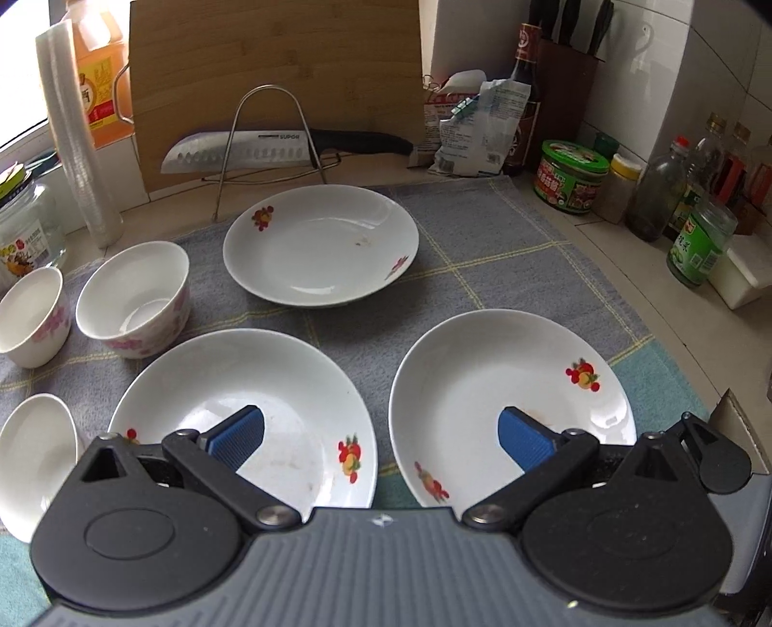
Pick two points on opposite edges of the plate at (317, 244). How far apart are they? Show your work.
True size ≈ 17.6 cm
Edge pixels: (222, 253), (418, 239)
Apparent size = √((418 - 222)² + (253 - 239)²) = 196 px
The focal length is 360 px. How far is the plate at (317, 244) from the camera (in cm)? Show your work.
Distance from the camera = focal length · true size / apparent size = 360 · 17.6 / 196 = 32.3 cm
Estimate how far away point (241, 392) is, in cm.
23.7
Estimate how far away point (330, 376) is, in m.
0.227
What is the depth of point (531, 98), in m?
0.398
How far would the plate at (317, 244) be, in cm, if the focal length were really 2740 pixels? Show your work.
Distance from the camera = focal length · true size / apparent size = 2740 · 17.6 / 196 = 246.0 cm
